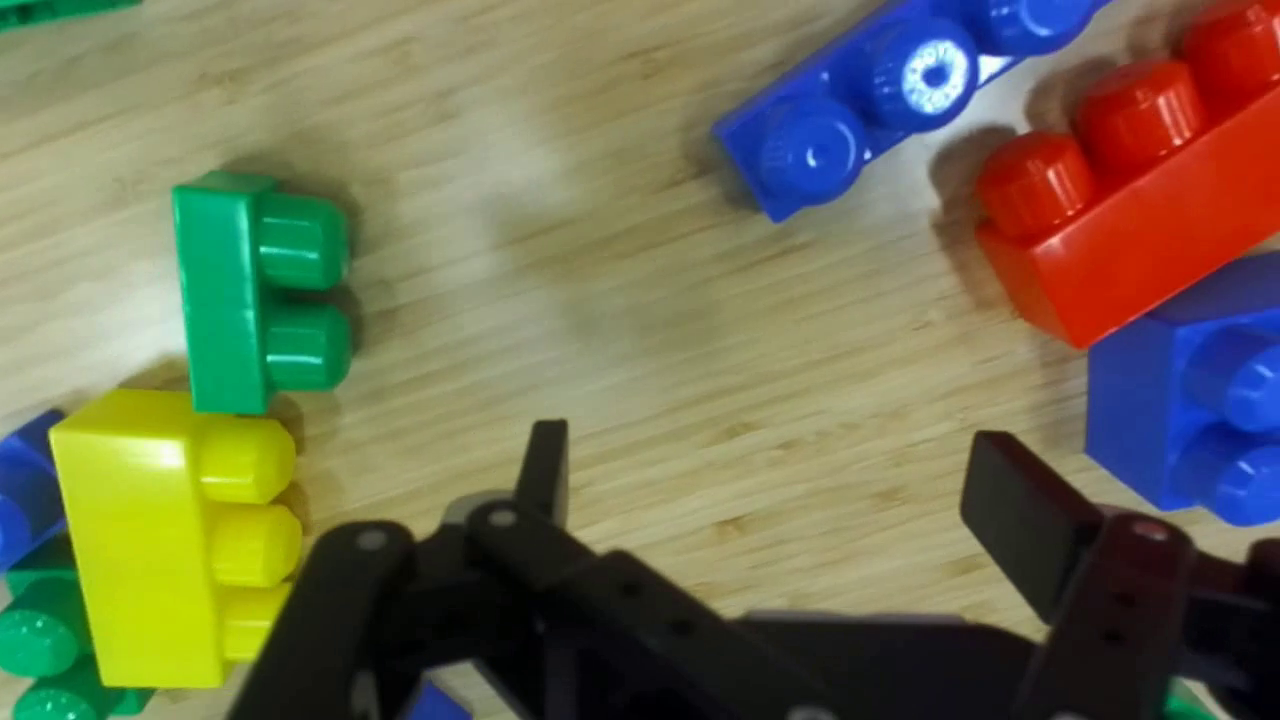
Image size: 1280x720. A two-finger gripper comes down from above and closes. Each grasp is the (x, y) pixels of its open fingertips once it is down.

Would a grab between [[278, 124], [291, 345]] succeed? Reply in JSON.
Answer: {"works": false, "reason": "finger_hits_object"}

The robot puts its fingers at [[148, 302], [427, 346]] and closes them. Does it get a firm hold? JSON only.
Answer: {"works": true}

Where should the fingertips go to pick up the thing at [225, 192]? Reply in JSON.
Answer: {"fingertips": [[152, 230], [416, 352]]}

